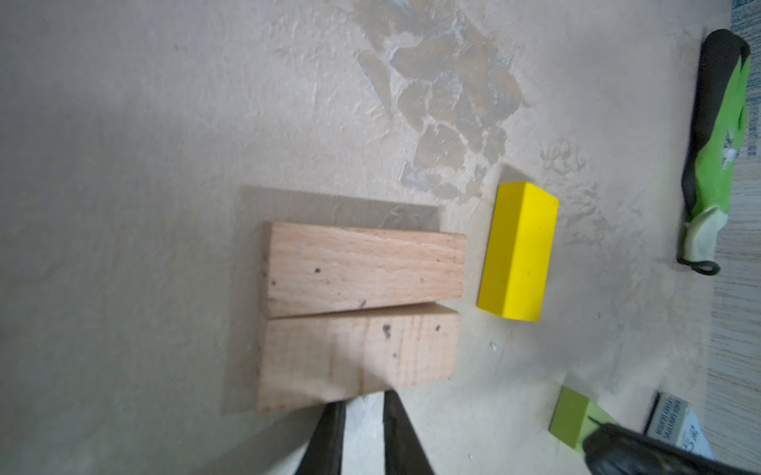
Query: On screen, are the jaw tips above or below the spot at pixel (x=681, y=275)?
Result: below
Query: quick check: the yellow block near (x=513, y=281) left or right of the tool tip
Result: right
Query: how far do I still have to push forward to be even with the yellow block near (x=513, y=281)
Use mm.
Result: 38 mm
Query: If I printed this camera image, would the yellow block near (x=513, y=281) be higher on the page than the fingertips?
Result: yes
